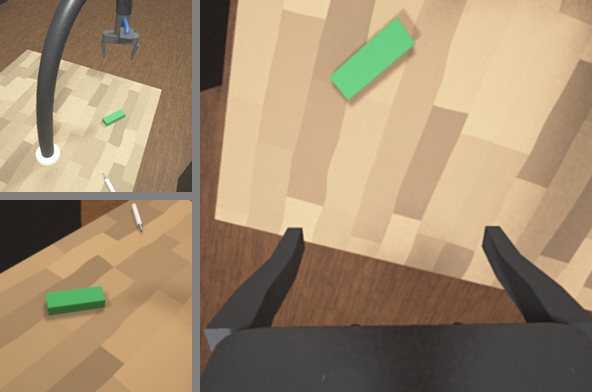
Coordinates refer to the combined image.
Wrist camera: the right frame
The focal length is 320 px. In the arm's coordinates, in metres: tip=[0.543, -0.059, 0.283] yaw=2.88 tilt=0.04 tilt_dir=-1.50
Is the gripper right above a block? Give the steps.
Block: at (372, 59)
Spot straight below the gripper: (385, 117)
Error right in the image ≈ -0.017 m
Error up in the image ≈ 0.075 m
Image right, in the arm's axes = (cos(yaw), sin(yaw)) = (cos(2.88), sin(2.88)) = (-0.966, 0.259)
Image up, in the arm's axes = (-sin(yaw), cos(yaw)) = (-0.259, -0.966)
Move = error right · image right + error up · image up = -0.017 · (-0.966, 0.259) + 0.075 · (-0.259, -0.966) = (-0.003, -0.077) m
Target = tip + move = (0.543, -0.059) + (-0.003, -0.077) = (0.540, -0.136) m
Length of the move = √((-0.003)² + (-0.077)²) = 0.077 m
Lined up (within 0.02 m)? 0.077 ≥ 0.02, so no
